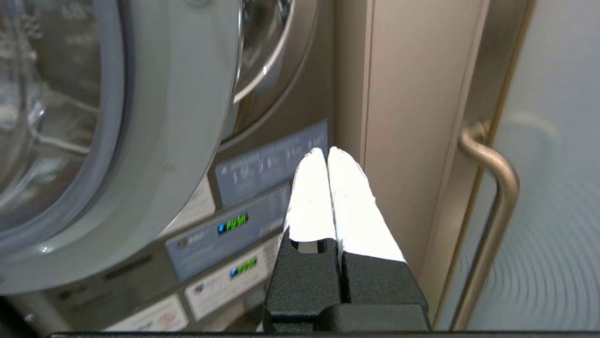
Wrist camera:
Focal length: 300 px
Q: What is the distance between the camera and the spot at pixel (x=289, y=95)? I need it in centimetres. Round it.
A: 64 centimeters
Q: What's the z-distance of the open door at (x=164, y=141) from the camera? I need it in centimetres. Round it.
A: 24 centimeters
Q: The spot at pixel (x=143, y=104) vs the spot at pixel (x=286, y=154), which is nearer the lens?
A: the spot at pixel (x=143, y=104)
Q: the spot at pixel (x=169, y=314) further from lens than the spot at pixel (x=57, y=253)
Write 1 for yes and 0 for no.
A: 1
Q: How far back from the lens is the spot at pixel (x=252, y=123)? I need it in centimetres. Round it.
A: 60 centimeters
Q: Determine whether the spot at pixel (x=271, y=129) is located at a distance greater than 100 centimeters from the camera. Write 1 for yes and 0 for no.
A: 0
